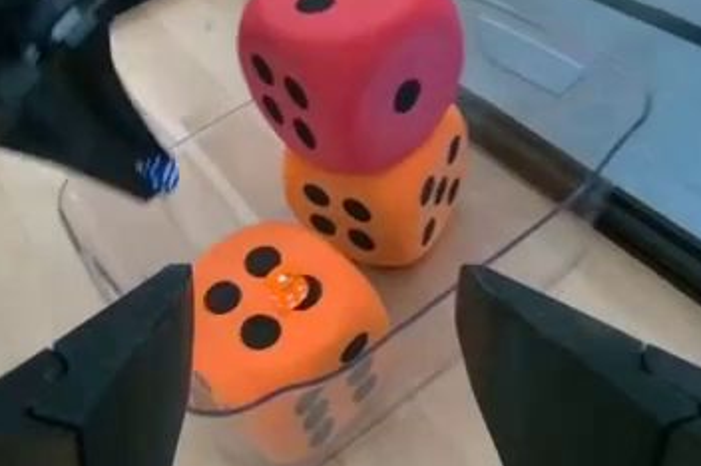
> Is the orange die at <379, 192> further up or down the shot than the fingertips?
Up.
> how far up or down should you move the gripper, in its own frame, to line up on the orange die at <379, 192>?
Down: 5.9 centimetres.
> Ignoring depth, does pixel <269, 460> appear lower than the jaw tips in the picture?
Yes.
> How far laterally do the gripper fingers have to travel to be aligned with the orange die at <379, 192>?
Right: 4.2 centimetres.
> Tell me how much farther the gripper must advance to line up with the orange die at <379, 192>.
Approximately 20.1 centimetres.
